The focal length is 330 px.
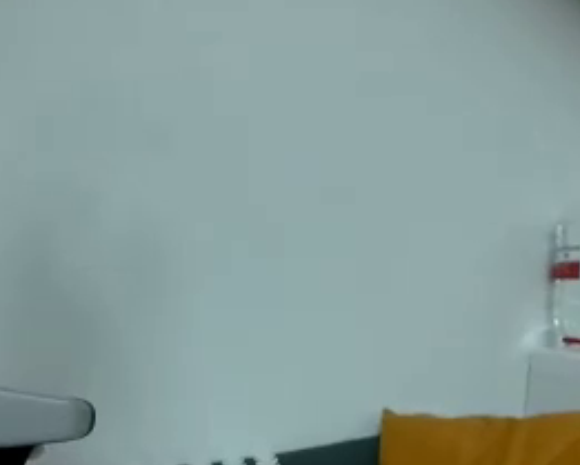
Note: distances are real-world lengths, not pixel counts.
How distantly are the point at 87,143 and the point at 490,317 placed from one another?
3.365 ft

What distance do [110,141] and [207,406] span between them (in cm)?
52.8

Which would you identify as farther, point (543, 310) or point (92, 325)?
point (543, 310)

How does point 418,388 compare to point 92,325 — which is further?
point 418,388

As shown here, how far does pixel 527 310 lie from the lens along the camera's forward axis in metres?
0.876

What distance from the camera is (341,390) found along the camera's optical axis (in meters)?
0.660

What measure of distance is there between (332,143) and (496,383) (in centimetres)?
79.4

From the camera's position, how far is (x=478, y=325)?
804mm

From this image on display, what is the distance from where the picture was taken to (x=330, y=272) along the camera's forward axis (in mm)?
711

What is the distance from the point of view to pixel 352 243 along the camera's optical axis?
73.9 cm

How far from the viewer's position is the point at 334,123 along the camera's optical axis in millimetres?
789

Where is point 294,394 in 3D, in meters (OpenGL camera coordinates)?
(0.001, -0.323, -0.630)

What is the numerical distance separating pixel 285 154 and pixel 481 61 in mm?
769

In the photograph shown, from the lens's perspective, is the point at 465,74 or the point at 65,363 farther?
the point at 465,74

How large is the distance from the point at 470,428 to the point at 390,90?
81.5 cm

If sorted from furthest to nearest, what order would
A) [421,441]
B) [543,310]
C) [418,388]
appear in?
1. [543,310]
2. [418,388]
3. [421,441]

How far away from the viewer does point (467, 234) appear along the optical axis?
84.6 centimetres

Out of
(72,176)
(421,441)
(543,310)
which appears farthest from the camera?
(543,310)

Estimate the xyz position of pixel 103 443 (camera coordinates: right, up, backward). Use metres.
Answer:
(-0.366, -0.352, -0.514)

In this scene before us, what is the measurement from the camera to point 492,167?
3.032 ft

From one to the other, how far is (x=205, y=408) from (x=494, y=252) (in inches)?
33.58

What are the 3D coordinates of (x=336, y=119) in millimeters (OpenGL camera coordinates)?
(98, 258, -794)

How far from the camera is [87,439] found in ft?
1.672
